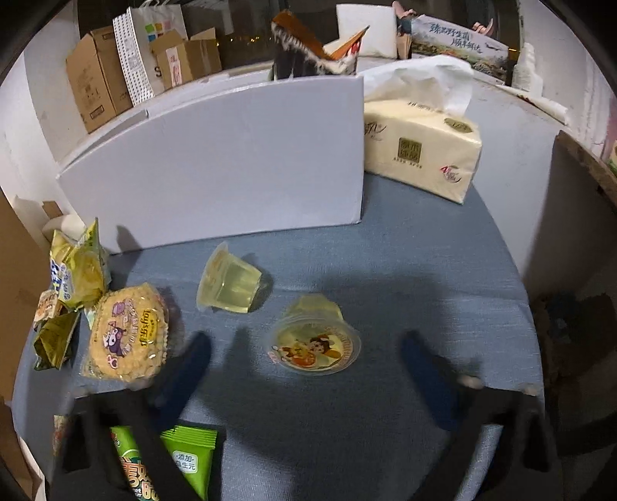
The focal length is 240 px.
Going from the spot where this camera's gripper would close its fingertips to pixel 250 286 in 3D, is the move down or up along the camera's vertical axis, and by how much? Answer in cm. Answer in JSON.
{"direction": "up", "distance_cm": 2.4}

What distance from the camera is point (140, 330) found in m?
0.13

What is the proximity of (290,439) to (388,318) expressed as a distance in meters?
0.09

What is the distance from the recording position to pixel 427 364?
0.08m

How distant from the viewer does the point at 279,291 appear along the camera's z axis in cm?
15.9

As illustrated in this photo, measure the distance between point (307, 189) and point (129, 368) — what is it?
0.578 ft

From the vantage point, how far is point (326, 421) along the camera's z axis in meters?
0.10

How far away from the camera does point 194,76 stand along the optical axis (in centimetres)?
50.4

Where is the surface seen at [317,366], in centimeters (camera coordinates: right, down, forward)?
(0.7, 5.1, 11.4)

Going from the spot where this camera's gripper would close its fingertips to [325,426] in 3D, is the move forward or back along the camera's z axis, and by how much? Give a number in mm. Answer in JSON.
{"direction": "back", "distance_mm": 26}

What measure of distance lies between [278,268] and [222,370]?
0.269ft

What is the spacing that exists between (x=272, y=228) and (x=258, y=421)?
0.473 ft

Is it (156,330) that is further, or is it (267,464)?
(156,330)

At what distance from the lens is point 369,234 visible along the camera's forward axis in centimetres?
18.4

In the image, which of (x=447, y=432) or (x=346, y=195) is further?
(x=346, y=195)

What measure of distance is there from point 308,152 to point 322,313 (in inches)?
3.96

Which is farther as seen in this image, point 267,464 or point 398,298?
point 398,298

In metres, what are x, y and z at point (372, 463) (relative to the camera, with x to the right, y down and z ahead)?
(0.035, 0.101, 0.087)

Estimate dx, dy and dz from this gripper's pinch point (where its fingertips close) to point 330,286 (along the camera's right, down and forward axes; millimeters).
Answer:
(16, -23, 29)

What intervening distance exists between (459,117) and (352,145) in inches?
5.56

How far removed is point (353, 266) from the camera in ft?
0.55

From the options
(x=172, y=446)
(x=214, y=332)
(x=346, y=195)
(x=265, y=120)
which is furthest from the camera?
(x=346, y=195)

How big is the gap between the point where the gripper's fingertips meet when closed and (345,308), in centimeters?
3.2

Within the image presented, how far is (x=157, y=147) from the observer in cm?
12.4

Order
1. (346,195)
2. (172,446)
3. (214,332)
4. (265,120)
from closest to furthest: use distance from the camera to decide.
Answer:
(172,446)
(265,120)
(214,332)
(346,195)

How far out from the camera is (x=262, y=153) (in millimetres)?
139

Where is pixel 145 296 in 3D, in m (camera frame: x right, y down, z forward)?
(-0.116, 0.022, 0.144)
